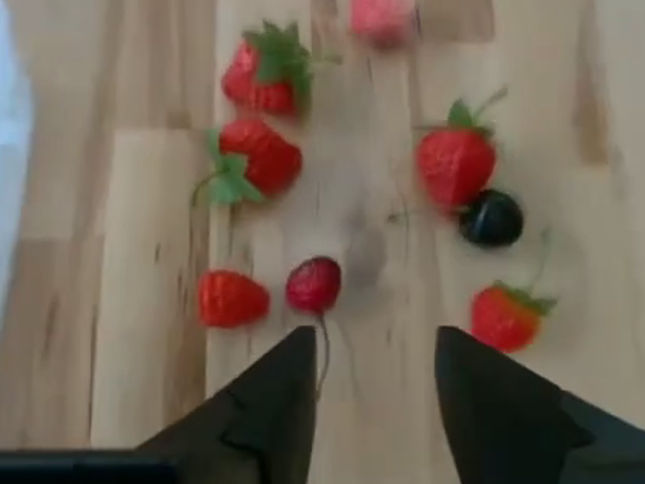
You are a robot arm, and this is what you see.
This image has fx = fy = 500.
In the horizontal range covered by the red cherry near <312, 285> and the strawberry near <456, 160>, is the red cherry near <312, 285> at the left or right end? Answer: left
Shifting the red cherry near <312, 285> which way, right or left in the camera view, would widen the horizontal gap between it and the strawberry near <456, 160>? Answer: left
